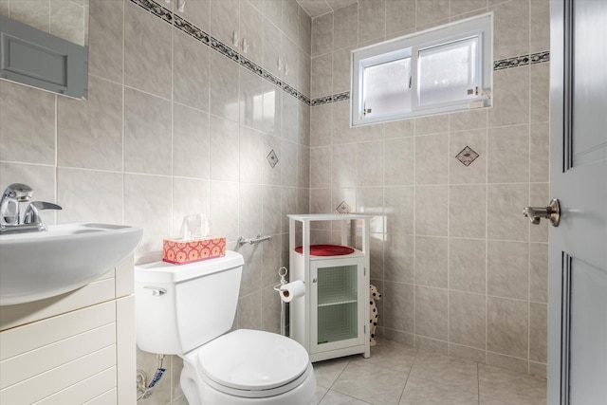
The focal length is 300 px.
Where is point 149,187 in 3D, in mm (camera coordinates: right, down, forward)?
(-656, -65, 1288)

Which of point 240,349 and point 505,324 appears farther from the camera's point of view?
point 505,324

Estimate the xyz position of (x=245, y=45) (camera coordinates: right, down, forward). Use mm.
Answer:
(-346, -935, 1798)

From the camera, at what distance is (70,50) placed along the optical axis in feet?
3.37

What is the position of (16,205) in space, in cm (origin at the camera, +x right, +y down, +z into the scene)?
(-81, 1, 85)

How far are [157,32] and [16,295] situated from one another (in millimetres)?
1173

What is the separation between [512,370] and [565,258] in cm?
156

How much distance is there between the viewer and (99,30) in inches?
43.6

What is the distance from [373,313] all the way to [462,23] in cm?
201

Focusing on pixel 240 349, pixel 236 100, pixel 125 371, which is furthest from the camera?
pixel 236 100

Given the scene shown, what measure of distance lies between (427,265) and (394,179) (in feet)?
2.05

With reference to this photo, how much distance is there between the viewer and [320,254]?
6.23 ft

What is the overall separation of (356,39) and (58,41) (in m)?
1.92

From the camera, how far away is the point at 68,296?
75cm

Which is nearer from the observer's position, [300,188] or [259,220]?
[259,220]

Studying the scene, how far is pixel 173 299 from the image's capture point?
3.76 ft

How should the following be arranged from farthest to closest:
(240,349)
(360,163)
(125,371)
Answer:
1. (360,163)
2. (240,349)
3. (125,371)

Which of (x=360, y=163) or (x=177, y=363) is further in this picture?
(x=360, y=163)

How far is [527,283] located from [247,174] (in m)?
1.76

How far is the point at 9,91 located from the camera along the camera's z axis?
90 centimetres

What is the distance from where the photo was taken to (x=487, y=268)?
1875 millimetres

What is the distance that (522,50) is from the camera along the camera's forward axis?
1.78 meters

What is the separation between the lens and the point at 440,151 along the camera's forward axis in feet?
6.57
